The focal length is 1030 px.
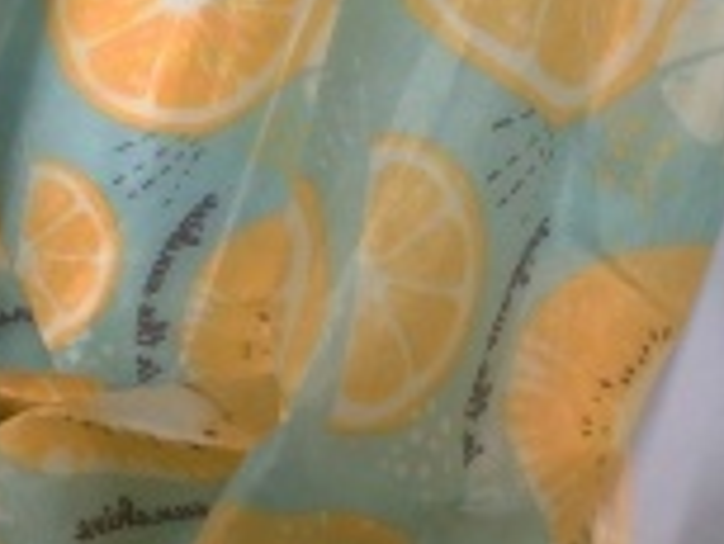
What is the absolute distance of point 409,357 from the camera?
0.12 metres

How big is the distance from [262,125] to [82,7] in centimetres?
4.1

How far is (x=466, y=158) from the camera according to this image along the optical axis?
12.6cm

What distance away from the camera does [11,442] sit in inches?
5.04

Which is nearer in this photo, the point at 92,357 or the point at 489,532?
the point at 489,532

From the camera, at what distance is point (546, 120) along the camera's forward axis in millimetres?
137

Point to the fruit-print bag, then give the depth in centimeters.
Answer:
(248,267), 17.8 centimeters

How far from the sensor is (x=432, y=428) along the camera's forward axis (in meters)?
0.13

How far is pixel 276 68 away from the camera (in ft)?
0.61

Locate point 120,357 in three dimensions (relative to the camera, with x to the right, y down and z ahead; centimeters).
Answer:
(-4.2, 1.5, 17.4)

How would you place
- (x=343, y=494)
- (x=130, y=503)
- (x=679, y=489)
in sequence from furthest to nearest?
1. (x=679, y=489)
2. (x=130, y=503)
3. (x=343, y=494)

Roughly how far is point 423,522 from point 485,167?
0.04m

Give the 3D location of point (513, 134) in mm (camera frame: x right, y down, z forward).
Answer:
(18, -17, 131)

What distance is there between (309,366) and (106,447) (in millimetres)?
34

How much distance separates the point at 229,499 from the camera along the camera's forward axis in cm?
11.8

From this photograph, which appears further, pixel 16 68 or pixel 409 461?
pixel 16 68

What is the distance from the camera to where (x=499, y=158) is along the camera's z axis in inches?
5.10

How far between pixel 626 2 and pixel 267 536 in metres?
0.09
